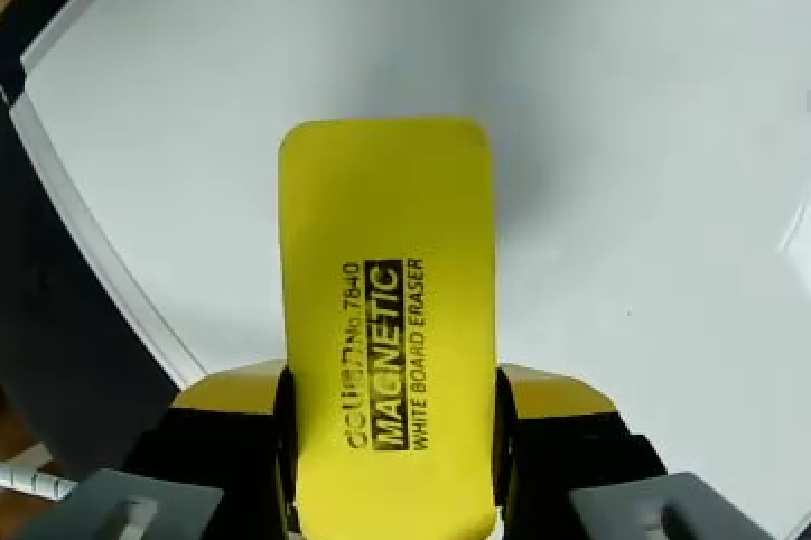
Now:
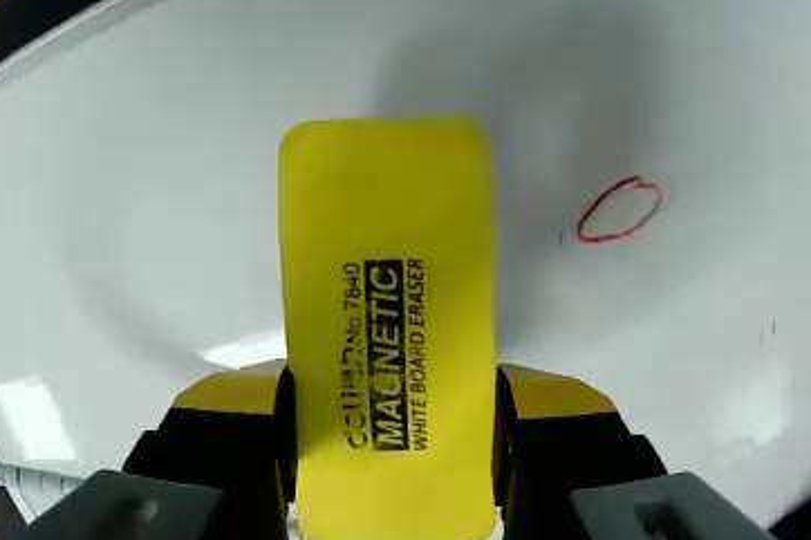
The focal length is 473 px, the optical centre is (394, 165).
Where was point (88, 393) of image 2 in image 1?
hidden
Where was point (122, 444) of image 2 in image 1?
hidden
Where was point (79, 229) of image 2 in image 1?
[292, 0]
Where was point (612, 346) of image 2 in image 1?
out of view
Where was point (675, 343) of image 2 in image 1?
out of view
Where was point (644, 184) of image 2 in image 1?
out of view
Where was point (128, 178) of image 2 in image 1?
out of view
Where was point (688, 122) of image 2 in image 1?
out of view
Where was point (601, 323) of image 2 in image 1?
out of view
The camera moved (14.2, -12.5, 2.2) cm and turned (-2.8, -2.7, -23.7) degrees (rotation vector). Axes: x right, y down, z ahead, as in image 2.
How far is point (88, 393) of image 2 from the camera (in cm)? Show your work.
Same point in image 1: hidden, so can't triangulate
Estimated depth: about 17.5 cm
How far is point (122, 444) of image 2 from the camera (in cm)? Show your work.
Same point in image 1: hidden, so can't triangulate
Estimated depth: about 17.3 cm
